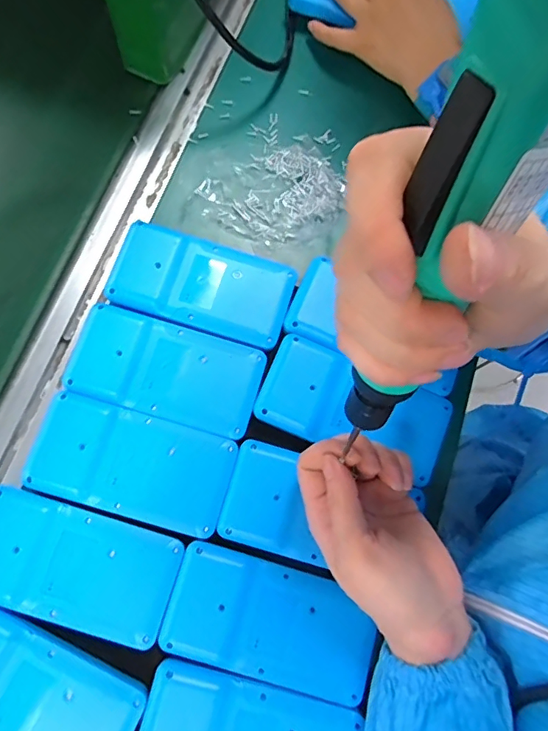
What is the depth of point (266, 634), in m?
0.32
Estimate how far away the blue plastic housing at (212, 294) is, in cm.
38.0
